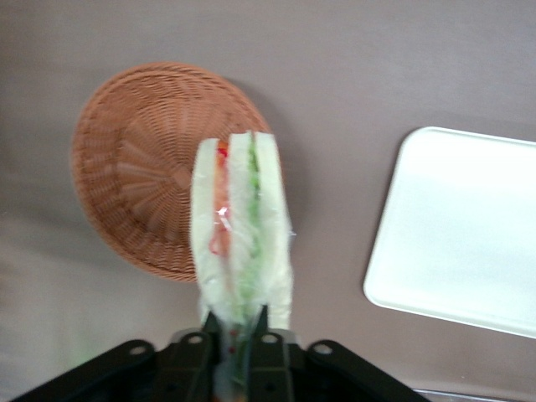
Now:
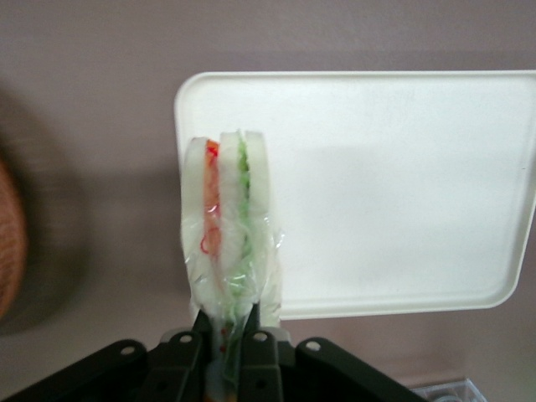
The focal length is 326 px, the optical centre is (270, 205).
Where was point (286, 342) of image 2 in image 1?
on the gripper
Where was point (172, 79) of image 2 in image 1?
[403, 125]
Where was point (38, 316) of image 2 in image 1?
hidden
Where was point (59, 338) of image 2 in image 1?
hidden
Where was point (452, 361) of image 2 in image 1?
out of view
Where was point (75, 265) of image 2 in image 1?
hidden
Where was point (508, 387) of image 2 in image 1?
out of view
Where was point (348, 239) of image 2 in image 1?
[502, 269]
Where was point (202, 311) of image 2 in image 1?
on the gripper
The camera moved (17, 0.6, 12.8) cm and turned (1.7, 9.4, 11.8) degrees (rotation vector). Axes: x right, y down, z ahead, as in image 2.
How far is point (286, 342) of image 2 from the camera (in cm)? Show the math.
In image 1: it moves with the camera, so can't triangulate
Estimated depth ≈ 12.0 cm
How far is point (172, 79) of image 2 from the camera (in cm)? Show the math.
In image 1: (403, 125)
Lens distortion: small
Without the rotation = (403, 125) rotated by (-1.7, -9.4, -11.8) degrees = (327, 120)
Shift in x = 327 − 172 = 155 px
Pixels from centre = 327 − 270 = 57 px
Depth = (focal length × move right − pixels from centre × move ahead) / shift = (326 × 17 − 57 × 12.8) / 155 = (5542 − 729.6) / 155 = 4812.4 / 155 = 31.0 cm
